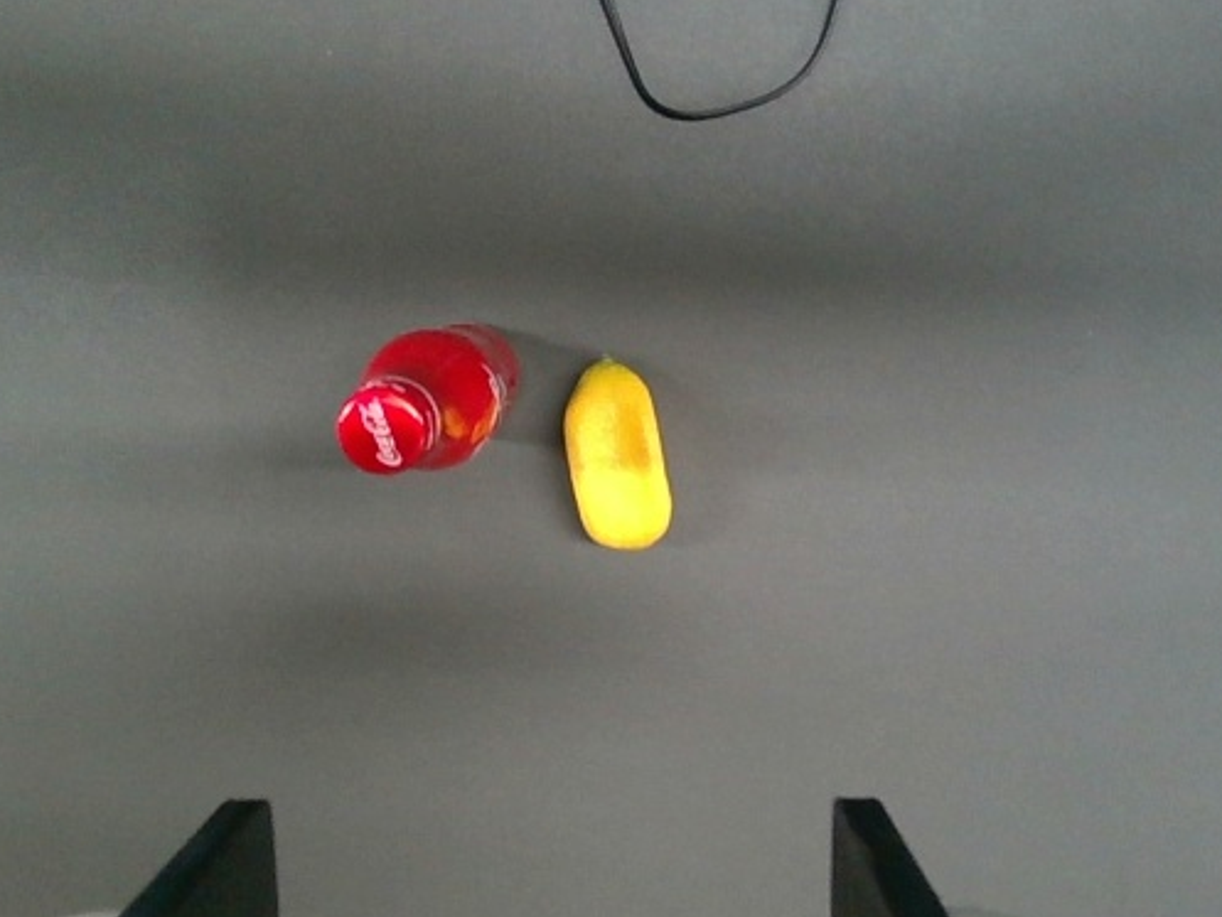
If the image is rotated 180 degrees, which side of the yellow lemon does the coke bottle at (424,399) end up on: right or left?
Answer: right
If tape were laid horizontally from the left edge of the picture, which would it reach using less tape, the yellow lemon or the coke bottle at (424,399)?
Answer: the coke bottle
